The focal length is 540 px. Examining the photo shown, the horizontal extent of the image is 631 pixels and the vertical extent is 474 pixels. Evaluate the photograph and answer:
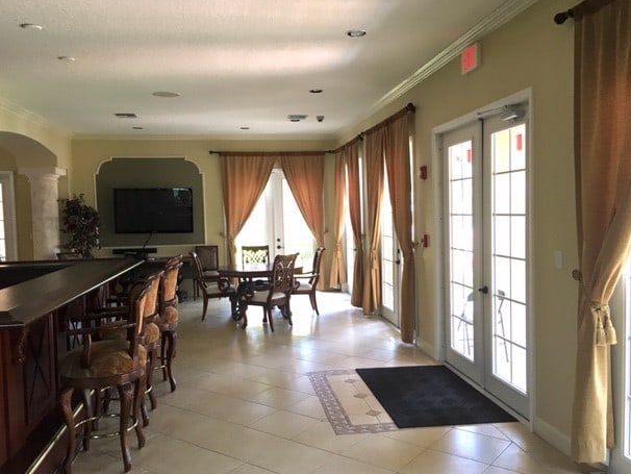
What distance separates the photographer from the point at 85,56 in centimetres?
468

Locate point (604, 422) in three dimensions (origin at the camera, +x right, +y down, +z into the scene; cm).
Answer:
(156, 100, 289)

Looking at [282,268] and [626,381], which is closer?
[626,381]

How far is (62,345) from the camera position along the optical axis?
3992 millimetres

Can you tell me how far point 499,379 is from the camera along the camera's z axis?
419cm

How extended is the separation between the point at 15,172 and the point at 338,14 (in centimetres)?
738

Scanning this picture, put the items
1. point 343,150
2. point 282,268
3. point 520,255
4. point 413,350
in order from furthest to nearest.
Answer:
point 343,150, point 282,268, point 413,350, point 520,255

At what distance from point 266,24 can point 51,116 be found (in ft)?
15.6

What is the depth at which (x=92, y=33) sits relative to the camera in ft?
13.5

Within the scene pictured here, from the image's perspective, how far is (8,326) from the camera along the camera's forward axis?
234 centimetres

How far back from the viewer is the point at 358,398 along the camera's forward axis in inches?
171

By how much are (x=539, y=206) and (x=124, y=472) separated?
3091 millimetres

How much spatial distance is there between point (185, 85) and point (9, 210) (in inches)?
201

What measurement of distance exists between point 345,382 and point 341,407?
22.8 inches

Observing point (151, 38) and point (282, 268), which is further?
point (282, 268)

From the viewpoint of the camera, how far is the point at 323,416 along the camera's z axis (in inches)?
158

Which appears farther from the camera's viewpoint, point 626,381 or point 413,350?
point 413,350

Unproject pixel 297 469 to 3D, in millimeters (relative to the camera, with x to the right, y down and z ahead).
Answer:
(-109, 1389, 3202)

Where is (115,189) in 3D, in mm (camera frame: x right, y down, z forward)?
(-3486, -833, 9347)

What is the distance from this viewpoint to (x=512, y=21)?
12.4ft

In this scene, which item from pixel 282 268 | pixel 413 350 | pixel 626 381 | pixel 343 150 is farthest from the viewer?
pixel 343 150

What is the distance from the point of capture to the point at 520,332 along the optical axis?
390 cm

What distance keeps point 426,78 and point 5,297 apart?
4215 millimetres
